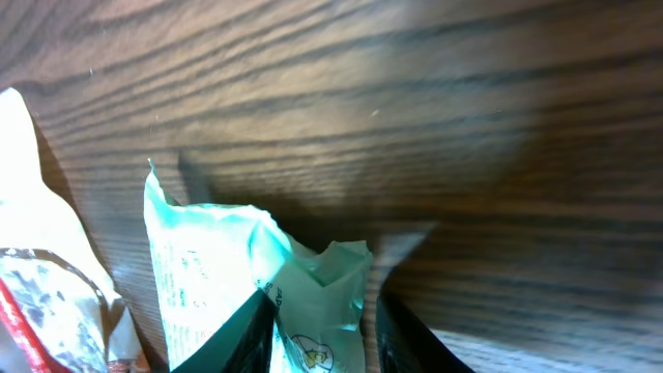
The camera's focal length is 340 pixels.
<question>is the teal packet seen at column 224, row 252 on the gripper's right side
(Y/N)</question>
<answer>N.</answer>
